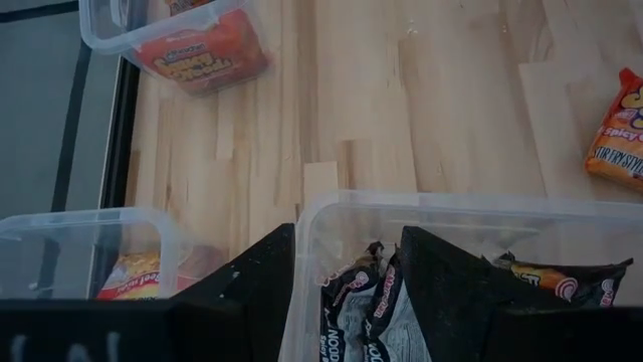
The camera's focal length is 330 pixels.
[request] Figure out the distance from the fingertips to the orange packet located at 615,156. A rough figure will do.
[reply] Approximately 36cm.
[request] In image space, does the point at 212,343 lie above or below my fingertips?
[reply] Below.
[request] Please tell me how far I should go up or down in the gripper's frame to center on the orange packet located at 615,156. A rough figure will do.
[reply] Down: 3cm.
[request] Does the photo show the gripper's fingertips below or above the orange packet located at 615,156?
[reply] Below.
